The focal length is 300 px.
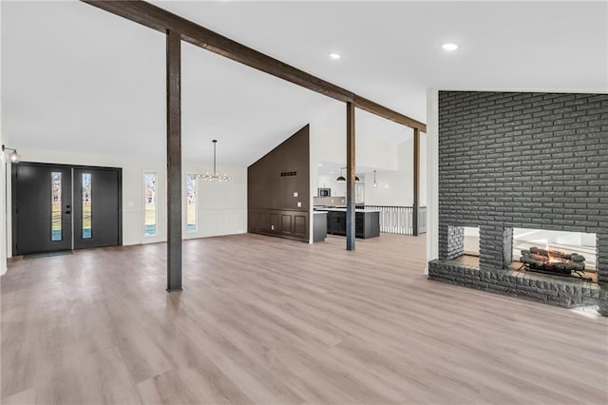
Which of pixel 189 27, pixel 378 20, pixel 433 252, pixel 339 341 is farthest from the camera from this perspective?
pixel 433 252

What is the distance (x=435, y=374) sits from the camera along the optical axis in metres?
2.17

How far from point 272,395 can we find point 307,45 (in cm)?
436

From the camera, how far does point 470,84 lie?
4.41m

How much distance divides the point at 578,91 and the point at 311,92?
456 cm

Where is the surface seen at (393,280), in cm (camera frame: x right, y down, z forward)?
(135, 118, 454)

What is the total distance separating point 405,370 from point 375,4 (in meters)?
3.37

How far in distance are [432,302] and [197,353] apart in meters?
2.69

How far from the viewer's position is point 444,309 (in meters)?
3.42

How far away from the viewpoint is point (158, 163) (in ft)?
27.9

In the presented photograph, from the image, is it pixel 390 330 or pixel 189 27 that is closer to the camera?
pixel 390 330

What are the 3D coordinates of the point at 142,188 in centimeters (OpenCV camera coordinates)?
(-443, -38, 830)

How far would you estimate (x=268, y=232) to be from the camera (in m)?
9.76

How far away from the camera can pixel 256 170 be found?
10.2 meters

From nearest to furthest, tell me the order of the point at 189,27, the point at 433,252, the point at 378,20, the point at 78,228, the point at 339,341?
the point at 339,341 → the point at 378,20 → the point at 189,27 → the point at 433,252 → the point at 78,228

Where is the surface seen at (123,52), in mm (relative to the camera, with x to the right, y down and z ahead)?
(-2630, -2186, 4406)

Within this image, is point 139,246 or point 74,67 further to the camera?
point 139,246

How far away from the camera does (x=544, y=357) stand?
239 cm

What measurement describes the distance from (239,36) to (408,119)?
599 cm

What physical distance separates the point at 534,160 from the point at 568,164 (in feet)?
1.18

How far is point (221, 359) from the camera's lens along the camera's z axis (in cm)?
235

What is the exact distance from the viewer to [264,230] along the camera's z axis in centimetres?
992

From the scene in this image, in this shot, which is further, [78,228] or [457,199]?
[78,228]
